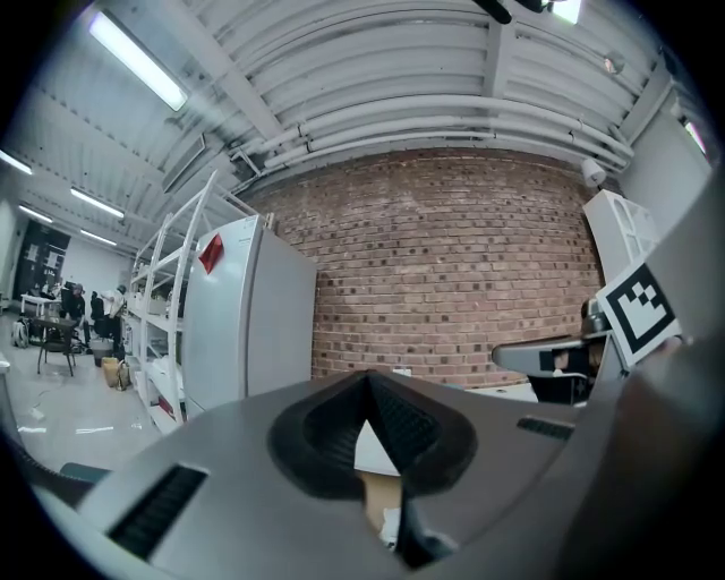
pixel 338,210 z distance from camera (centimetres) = 123
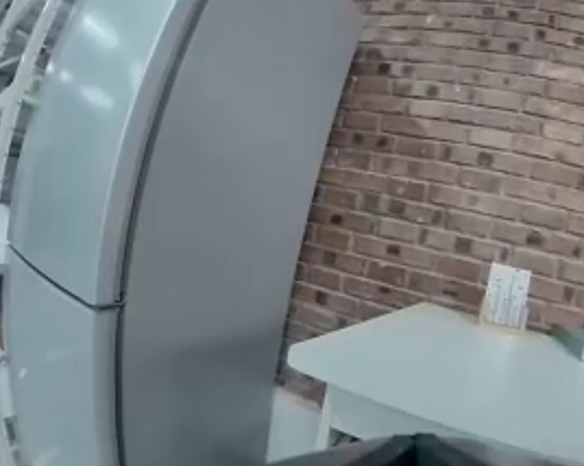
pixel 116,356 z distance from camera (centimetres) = 51
